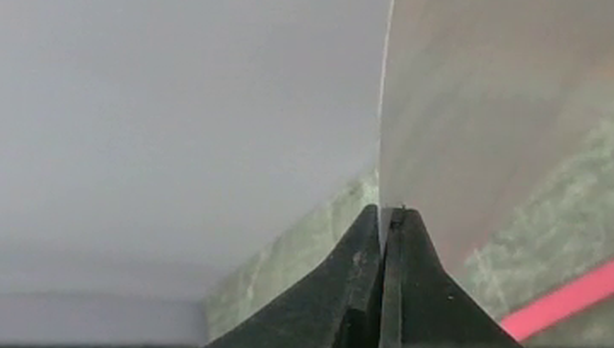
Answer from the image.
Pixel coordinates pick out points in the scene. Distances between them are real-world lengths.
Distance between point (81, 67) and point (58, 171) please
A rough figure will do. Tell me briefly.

They're about 18 centimetres apart.

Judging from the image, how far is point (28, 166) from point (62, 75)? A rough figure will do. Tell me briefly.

roughly 16 centimetres

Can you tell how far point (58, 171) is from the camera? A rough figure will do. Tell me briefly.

76 centimetres.

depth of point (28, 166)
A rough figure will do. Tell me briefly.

Around 74 centimetres.

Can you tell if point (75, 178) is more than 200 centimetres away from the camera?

Nope.

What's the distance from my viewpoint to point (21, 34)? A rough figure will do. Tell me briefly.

Its depth is about 57 centimetres.

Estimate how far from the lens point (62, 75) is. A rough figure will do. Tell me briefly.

Point (62, 75) sits about 62 centimetres away.

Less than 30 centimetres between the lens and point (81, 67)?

Nope.

